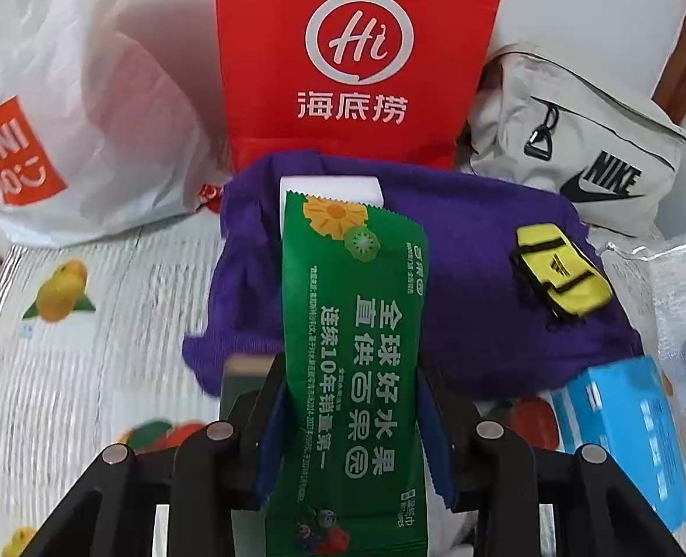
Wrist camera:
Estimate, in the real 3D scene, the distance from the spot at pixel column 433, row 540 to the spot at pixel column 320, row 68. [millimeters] about 356 millimetres
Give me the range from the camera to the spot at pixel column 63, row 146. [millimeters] about 175 millimetres
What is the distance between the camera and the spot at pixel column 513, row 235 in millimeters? about 336 millimetres
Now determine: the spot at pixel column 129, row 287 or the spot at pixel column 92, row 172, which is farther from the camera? the spot at pixel column 129, row 287
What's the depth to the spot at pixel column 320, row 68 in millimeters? about 255 millimetres
